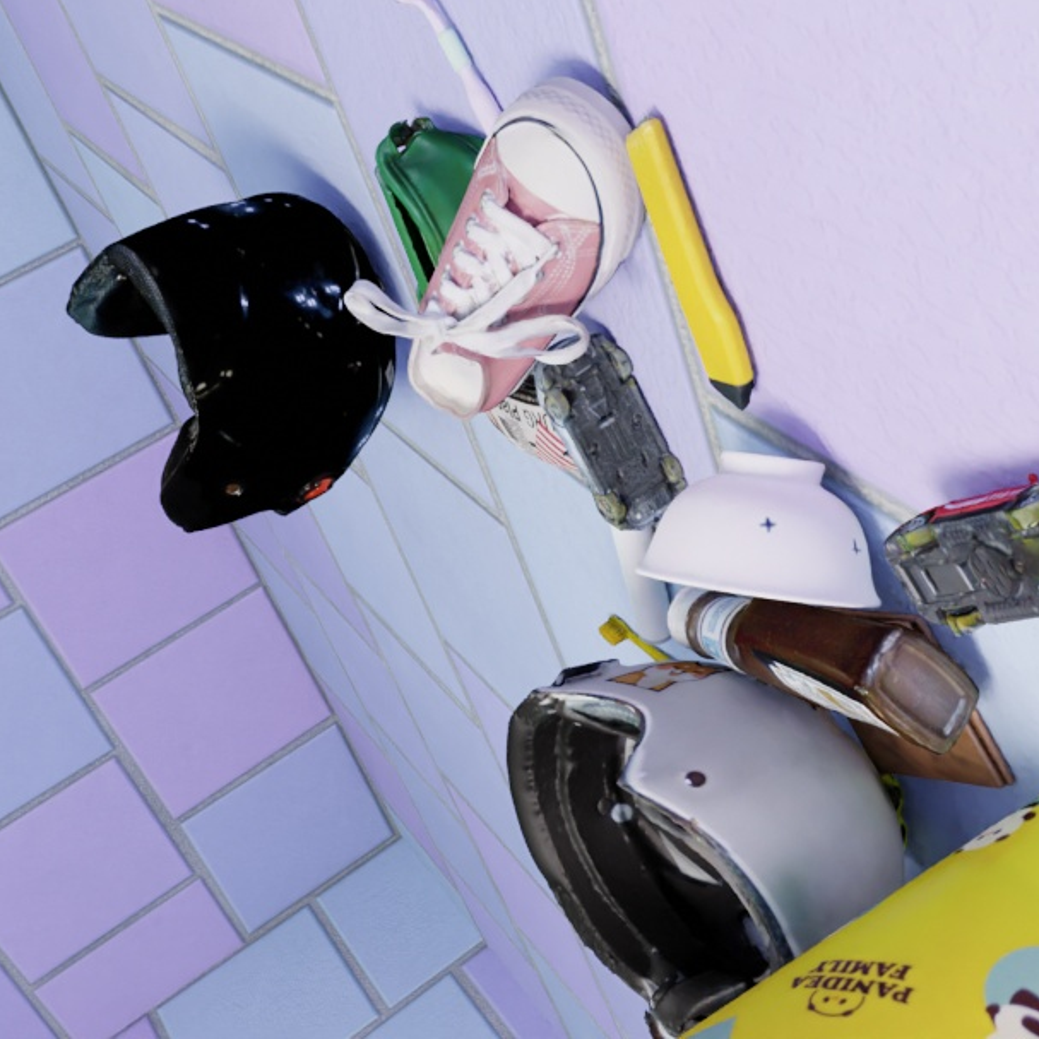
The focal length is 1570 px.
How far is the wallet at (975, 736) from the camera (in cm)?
80.9
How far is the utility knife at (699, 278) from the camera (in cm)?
74.3
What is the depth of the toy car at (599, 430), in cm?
90.9
